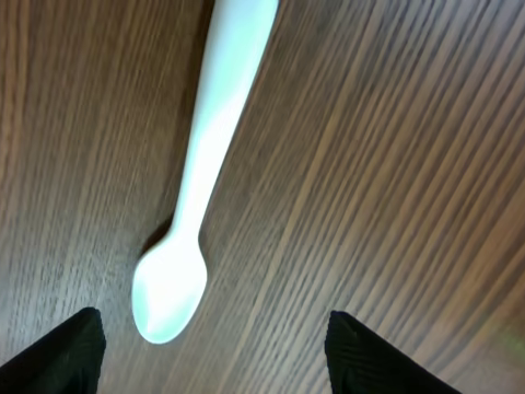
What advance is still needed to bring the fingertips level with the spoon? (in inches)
2.3

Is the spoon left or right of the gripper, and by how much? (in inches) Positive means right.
-0.8

